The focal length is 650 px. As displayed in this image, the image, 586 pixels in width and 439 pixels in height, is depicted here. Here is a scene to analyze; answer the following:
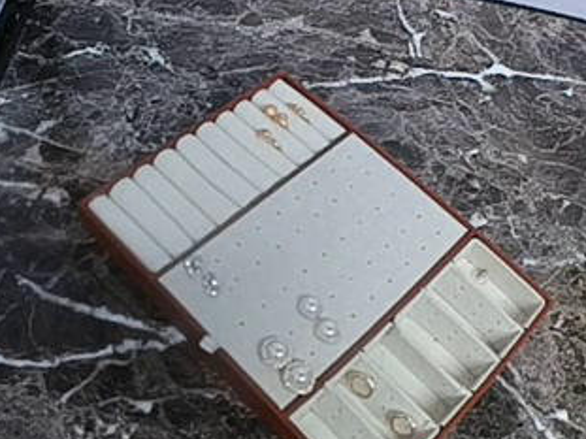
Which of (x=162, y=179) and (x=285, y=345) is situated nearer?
(x=285, y=345)

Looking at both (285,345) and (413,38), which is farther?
(413,38)

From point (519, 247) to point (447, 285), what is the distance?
0.254 ft

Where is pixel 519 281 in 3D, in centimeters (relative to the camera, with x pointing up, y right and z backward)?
(-3.2, 12.4, -33.9)

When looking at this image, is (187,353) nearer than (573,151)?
Yes

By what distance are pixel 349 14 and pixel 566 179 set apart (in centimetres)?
19.9

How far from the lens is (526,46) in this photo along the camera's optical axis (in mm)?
491

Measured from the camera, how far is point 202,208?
33.5cm

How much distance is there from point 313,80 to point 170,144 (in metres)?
0.124

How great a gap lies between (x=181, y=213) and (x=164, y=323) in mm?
57

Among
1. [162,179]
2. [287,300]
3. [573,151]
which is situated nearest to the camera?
[287,300]

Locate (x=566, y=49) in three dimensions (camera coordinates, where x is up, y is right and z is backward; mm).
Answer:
(139, 231, -498)

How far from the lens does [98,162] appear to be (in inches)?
14.58

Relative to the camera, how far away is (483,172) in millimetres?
407

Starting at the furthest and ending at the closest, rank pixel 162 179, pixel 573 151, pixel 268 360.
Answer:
1. pixel 573 151
2. pixel 162 179
3. pixel 268 360

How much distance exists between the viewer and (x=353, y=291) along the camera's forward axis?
32.0cm

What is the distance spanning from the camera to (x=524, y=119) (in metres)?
0.441

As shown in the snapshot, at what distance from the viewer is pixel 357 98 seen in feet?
1.402

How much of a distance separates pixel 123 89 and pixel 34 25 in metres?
0.100

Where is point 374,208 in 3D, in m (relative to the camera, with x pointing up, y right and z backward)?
(0.006, 0.044, -0.350)

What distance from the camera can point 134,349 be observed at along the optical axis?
31.0 centimetres

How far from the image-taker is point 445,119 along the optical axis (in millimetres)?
429

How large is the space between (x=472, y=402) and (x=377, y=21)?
0.298 m
